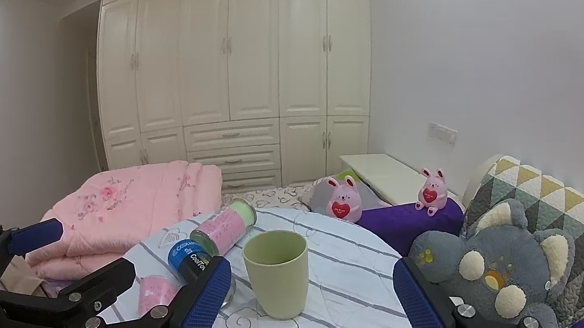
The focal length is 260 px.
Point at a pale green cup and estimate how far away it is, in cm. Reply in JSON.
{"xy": [282, 264], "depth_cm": 26.1}
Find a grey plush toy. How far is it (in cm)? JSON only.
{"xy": [504, 270], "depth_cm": 53.1}
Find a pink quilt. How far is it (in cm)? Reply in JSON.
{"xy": [121, 207], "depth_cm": 89.3}
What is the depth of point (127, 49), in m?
1.388
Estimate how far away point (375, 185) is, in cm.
134.3
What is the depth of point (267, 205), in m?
1.527
